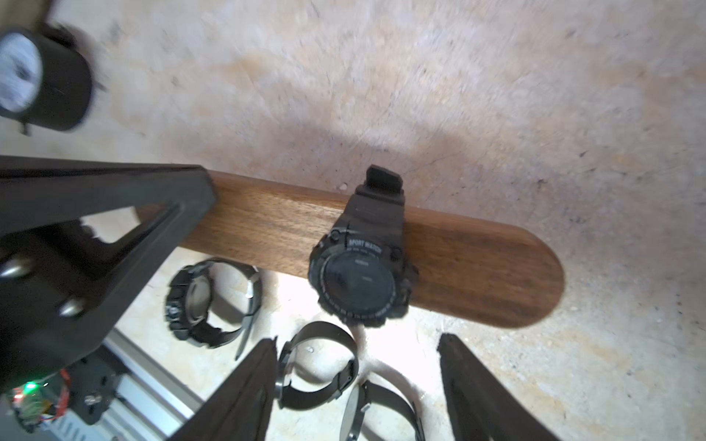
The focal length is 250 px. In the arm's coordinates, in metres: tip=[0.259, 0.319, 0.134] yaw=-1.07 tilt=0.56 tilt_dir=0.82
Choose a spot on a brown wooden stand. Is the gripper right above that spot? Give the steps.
Brown wooden stand: pixel (491, 273)
Spot straight below the gripper: (368, 328)
Gap right in the picture ≈ 0.061 m
Gap up in the picture ≈ 0.027 m
Picture right, in the arm's axes = (cos(yaw), sin(yaw)) = (cos(-1.07), sin(-1.07)) = (0.480, -0.877)
Picture up, in the arm's axes = (-sin(yaw), cos(yaw)) = (0.877, 0.480)
Move = gap right × picture right + gap up × picture up = 0.061 × (0.480, -0.877) + 0.027 × (0.877, 0.480) = (0.053, -0.041) m
Target = tip + move = (0.259, 0.319) + (0.053, -0.041) = (0.312, 0.278) m
Distance to move = √(0.053² + (-0.041)²) = 0.067 m
Lined up (within 0.02 m)? 0.067 ≥ 0.02, so no
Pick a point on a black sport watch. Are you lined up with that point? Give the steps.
Black sport watch: pixel (364, 276)
Spot straight below the gripper: (368, 328)
Gap right in the picture ≈ 0.000 m
Gap up in the picture ≈ 0.026 m
Picture right, in the arm's axes = (cos(yaw), sin(yaw)) = (cos(-1.07), sin(-1.07)) = (0.480, -0.877)
Picture up, in the arm's axes = (-sin(yaw), cos(yaw)) = (0.877, 0.480)
Move = gap right × picture right + gap up × picture up = 0.000 × (0.480, -0.877) + 0.026 × (0.877, 0.480) = (0.023, 0.012) m
Target = tip + move = (0.259, 0.319) + (0.023, 0.012) = (0.282, 0.331) m
Distance to move = √(0.023² + 0.012²) = 0.026 m
Lined up (within 0.02 m)? 0.026 ≥ 0.02, so no
